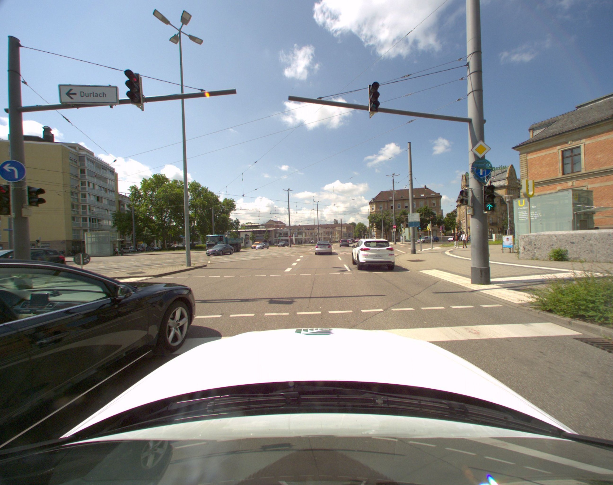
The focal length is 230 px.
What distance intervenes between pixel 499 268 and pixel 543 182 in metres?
22.3

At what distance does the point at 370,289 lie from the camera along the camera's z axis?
719 centimetres

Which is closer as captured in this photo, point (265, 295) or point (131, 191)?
point (265, 295)

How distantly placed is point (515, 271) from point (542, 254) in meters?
4.63

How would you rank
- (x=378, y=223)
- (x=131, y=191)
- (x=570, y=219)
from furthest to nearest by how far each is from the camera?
(x=378, y=223), (x=131, y=191), (x=570, y=219)

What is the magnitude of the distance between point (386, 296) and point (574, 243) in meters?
11.2

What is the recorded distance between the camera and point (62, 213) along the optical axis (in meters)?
46.8

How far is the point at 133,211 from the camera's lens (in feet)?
183

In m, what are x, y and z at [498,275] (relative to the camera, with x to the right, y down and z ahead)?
(6.95, 1.25, 8.50)

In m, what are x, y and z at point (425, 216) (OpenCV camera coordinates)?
(38.33, -8.26, 76.98)

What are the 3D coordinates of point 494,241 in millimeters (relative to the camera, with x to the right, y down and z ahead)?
(22942, 59, 28712)

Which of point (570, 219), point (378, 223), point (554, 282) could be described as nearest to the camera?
point (554, 282)

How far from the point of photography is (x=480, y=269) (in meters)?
10.2

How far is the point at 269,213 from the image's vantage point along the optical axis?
32143mm

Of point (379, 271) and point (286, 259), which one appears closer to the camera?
point (379, 271)

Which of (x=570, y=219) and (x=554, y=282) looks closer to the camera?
(x=554, y=282)

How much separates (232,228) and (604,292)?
79.6 meters

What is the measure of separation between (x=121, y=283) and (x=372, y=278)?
26.8ft

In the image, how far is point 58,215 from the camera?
46600mm

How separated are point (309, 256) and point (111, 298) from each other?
19.0 m

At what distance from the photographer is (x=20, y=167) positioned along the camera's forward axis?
252 inches

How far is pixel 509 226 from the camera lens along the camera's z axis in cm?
1653

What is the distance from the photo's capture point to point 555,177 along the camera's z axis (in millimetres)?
23207
